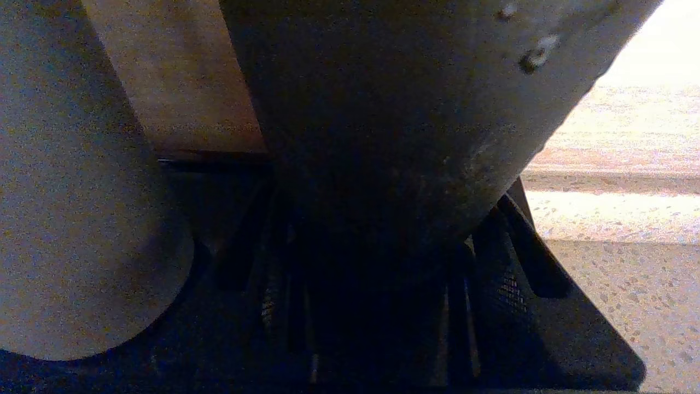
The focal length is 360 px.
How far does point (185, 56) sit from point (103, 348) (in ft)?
0.35

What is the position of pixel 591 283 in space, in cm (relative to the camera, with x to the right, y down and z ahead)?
(13.1, 4.4, 18.9)

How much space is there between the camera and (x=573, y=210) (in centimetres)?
19.1

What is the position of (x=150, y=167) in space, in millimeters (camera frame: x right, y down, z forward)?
(-54, -9, 96)

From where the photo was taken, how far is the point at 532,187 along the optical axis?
186mm

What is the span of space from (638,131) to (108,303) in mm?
227

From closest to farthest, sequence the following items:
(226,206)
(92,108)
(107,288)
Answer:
(92,108), (107,288), (226,206)

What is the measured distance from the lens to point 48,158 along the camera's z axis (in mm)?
66

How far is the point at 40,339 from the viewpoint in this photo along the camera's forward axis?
9.3 cm

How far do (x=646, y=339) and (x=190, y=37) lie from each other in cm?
24.4

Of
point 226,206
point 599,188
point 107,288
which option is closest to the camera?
point 107,288

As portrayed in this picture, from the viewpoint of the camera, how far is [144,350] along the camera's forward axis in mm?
114

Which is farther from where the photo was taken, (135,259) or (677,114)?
(677,114)

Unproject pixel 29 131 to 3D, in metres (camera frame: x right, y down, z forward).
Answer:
(-0.055, -0.012, 0.061)

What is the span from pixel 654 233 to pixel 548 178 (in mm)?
74

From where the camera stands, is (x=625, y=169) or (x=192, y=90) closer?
(x=192, y=90)

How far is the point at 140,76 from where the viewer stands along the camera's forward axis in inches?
5.72

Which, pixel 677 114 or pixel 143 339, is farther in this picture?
pixel 677 114

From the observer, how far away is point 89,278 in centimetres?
8.8

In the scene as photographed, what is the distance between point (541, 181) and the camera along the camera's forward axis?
18.7 centimetres

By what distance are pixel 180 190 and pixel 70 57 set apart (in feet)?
0.30

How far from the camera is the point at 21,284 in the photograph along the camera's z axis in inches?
3.04
